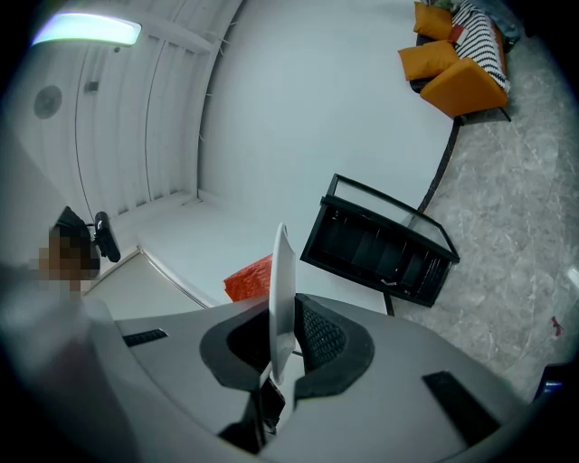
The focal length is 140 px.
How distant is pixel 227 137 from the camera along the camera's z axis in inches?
55.10

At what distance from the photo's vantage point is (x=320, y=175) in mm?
1314

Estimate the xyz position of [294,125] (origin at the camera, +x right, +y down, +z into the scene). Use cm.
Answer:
(3.2, -104.0, 115.7)

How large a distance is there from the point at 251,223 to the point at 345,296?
1328 millimetres

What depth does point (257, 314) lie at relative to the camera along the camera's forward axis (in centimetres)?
7.2

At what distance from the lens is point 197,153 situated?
1525 millimetres

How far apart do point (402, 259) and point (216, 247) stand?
5.410ft

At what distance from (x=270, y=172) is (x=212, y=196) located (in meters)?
0.989

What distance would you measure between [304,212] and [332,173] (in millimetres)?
519

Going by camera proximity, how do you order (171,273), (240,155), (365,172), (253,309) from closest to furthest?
(253,309) < (171,273) < (365,172) < (240,155)

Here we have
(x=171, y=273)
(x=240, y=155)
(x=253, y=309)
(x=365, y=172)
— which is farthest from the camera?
(x=240, y=155)

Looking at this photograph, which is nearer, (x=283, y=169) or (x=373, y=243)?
(x=373, y=243)

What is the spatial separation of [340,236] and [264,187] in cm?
103.7

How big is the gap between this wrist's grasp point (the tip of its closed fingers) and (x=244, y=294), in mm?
41

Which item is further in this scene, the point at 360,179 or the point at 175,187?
the point at 175,187

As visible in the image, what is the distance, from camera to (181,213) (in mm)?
1482

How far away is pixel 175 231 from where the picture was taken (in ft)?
3.992

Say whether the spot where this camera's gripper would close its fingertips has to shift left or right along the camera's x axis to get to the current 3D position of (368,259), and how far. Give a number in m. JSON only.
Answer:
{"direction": "right", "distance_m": 0.617}

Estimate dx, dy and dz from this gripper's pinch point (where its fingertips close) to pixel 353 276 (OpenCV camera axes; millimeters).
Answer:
(375, 220, 639)

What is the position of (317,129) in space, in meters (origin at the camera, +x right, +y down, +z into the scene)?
(0.255, -0.959, 1.118)

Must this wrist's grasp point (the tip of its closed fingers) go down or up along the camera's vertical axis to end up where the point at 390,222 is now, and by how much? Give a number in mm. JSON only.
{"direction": "up", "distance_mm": 93}

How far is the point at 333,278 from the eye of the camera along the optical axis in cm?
123.6

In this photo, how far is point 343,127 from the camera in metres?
1.043

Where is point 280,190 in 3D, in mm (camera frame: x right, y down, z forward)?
(-117, -452, 1507)

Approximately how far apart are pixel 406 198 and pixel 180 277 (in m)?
2.180

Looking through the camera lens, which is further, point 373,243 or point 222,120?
point 222,120

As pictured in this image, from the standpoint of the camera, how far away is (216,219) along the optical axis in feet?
5.204
